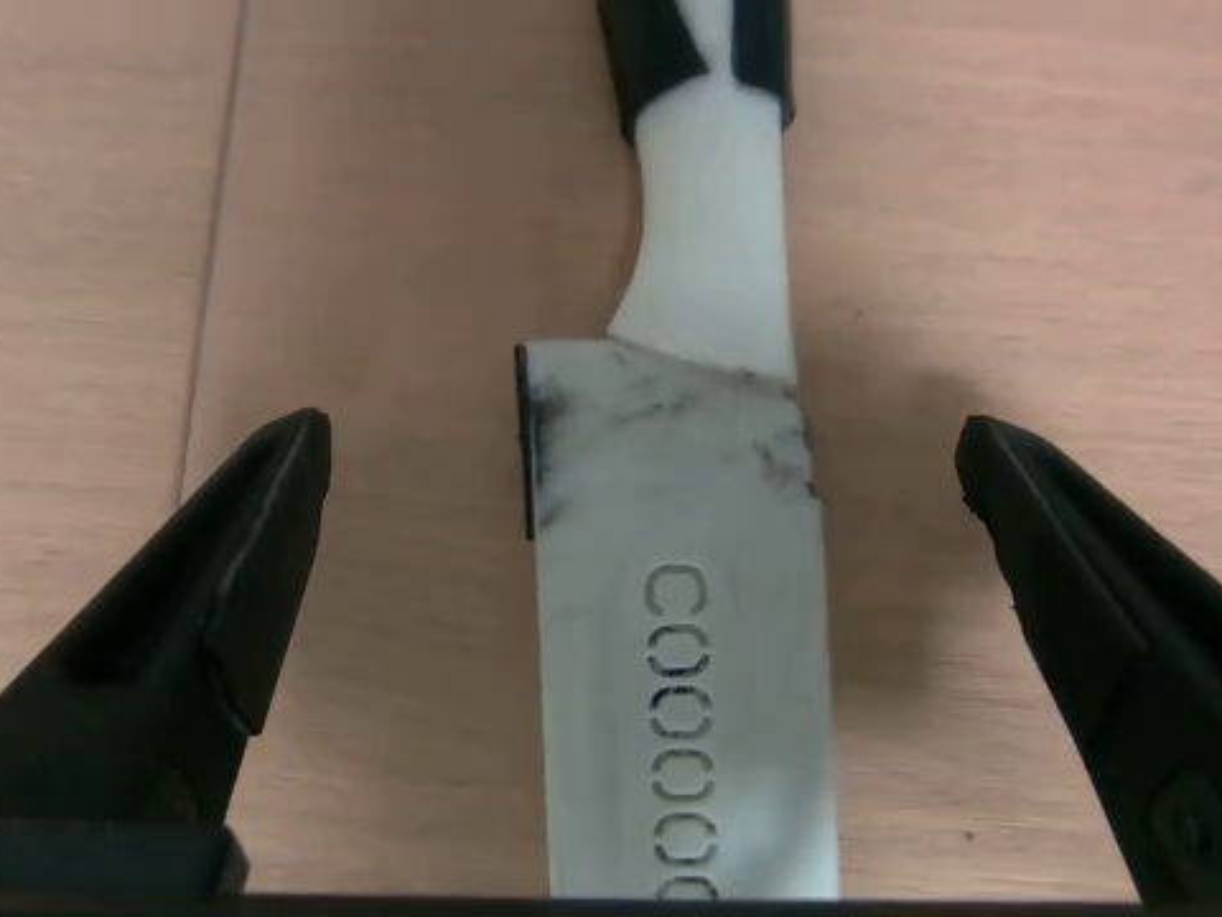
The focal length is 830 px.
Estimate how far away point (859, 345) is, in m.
0.146
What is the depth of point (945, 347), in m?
0.147
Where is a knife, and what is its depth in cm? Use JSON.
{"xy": [663, 434], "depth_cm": 12.8}
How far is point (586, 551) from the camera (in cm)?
12.4
